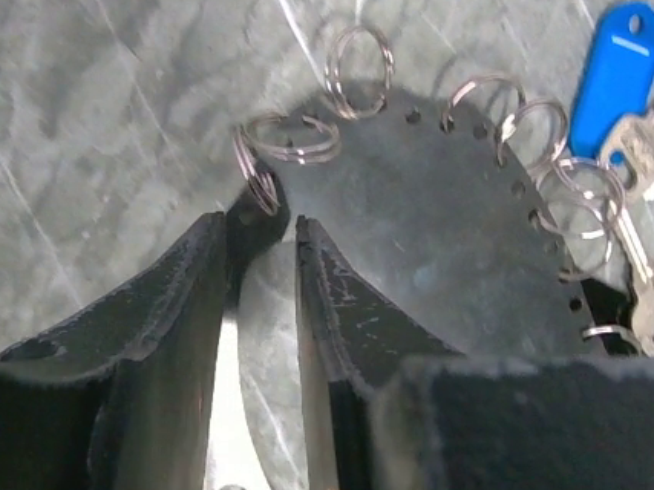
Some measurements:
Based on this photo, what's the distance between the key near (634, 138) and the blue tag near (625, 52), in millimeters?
25 mm
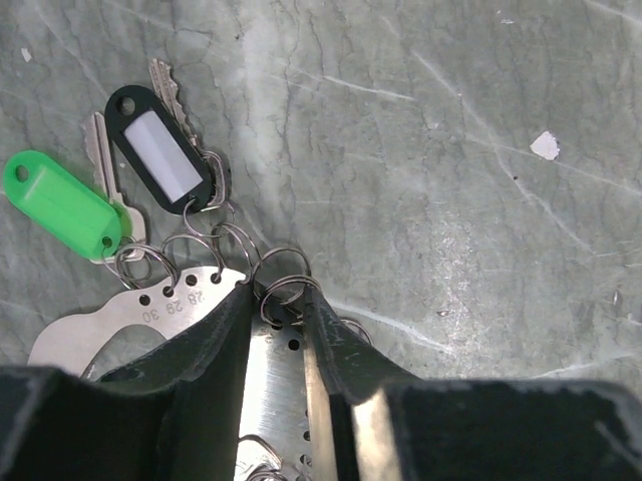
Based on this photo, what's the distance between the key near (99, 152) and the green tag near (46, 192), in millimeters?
23 mm
